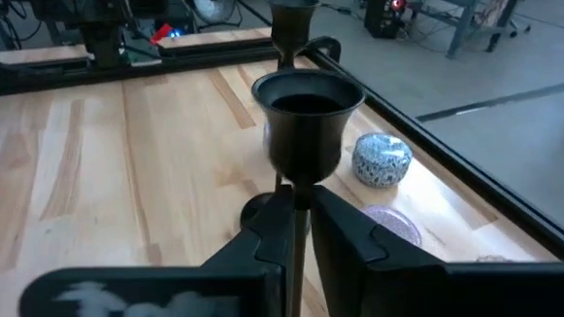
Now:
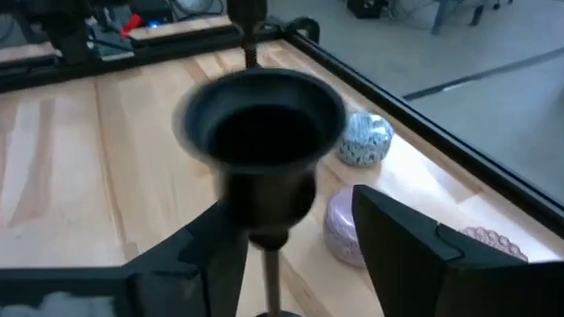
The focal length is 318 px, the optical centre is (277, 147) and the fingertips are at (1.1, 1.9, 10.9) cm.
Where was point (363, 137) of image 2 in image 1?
[382, 159]
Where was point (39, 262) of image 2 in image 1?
[68, 258]
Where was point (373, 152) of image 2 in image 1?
[391, 173]
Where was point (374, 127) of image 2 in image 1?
[393, 150]
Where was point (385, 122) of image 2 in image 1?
[404, 145]
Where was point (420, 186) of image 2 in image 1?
[435, 209]
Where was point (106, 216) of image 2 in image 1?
[131, 216]
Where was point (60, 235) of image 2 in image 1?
[87, 233]
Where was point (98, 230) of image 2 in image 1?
[123, 230]
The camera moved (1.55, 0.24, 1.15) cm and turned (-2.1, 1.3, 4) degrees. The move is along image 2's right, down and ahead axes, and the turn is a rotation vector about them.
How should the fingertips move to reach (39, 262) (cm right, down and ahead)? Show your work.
Match in image 1: (68, 258)
Lens distortion: small
Corrected for the turn = (68, 258) rotated by (2.1, -1.3, -4) degrees = (68, 261)
Parallax in x = 68 − 39 = 29 px
Pixels from centre = 68 − 277 = -209 px
Depth = (focal length × move right − pixels from centre × move ahead) / parallax = (318 × 1.55 − (-209) × 1.15) / 29 = (492.9 − (-240.35)) / 29 = 733.25 / 29 = 25.3 cm
Right of the camera ≈ -19.3 cm
Down from the camera ≈ 9.3 cm
From the fingertips = (right, down, depth) − fingertips = (-19.3, 9.3, 25.3) − (1.1, 1.9, 10.9) = (-20.4, 7.4, 14.4) cm
If I closed now, would that point be between the fingertips? no
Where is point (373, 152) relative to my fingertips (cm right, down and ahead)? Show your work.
Match in image 1: (391, 173)
Lens distortion: small
Corrected for the turn = (391, 173) rotated by (2.1, -1.3, -4) degrees = (384, 153)
Parallax in x = 384 − 373 = 11 px
Pixels from centre = 384 − 277 = 107 px
Depth = (focal length × move right − pixels from centre × move ahead) / parallax = (318 × 1.55 − 107 × 1.15) / 11 = (492.9 − 123.05) / 11 = 369.85 / 11 = 33.6 cm
Right of the camera = (x − centre x) × depth / focal length = (373 − 277) × 33.6 / 318 = 10.1 cm
Down from the camera = (y − centre y) × depth / focal length = (152 − 147) × 33.6 / 318 = 0.5 cm
From the fingertips = (right, down, depth) − fingertips = (10.1, 0.5, 33.6) − (1.1, 1.9, 10.9) = (9.0, -1.4, 22.7) cm
If I closed now, would that point be between the fingertips? no
